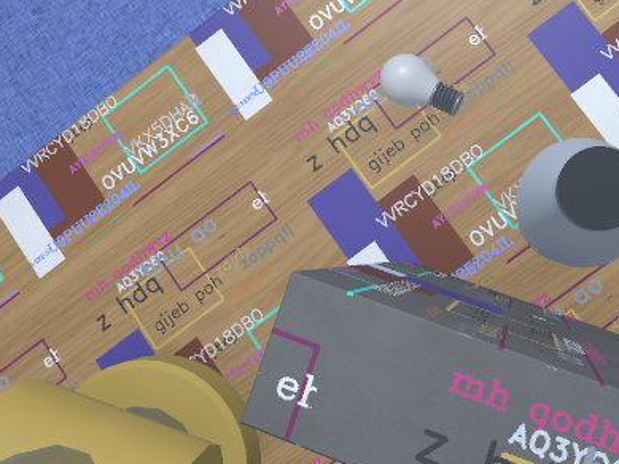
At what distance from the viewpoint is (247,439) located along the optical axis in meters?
0.539

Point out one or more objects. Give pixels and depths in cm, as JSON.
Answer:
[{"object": "bulb", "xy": [417, 85], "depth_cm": 51.2}, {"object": "box", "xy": [581, 445], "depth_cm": 24.9}]

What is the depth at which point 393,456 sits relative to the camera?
0.862ft

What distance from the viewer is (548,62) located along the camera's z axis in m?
0.521

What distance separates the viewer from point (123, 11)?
1.321 metres

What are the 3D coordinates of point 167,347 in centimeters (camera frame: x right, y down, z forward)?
(-9.1, 7.5, 57.8)

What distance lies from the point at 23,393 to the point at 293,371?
0.252 metres

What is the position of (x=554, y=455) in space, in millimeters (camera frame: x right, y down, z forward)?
(72, 66, 251)

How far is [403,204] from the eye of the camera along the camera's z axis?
21.33 inches

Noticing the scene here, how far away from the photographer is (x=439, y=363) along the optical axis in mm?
260

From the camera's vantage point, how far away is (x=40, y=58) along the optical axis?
135.2 centimetres

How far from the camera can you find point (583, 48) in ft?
1.692
